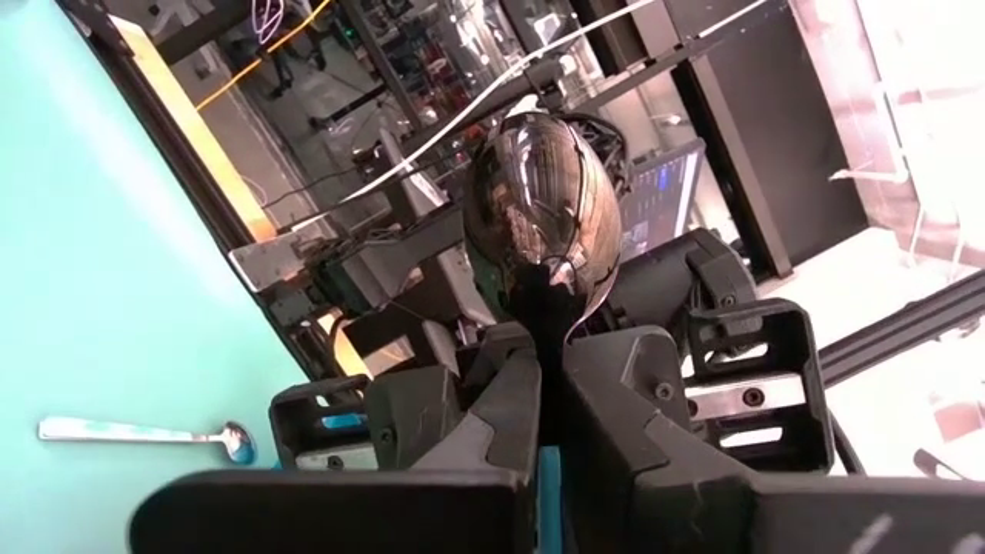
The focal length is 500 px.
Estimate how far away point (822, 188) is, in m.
3.412
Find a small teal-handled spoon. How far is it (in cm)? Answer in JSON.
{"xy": [56, 428], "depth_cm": 29.7}
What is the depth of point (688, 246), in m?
0.253
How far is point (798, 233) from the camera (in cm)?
345.5
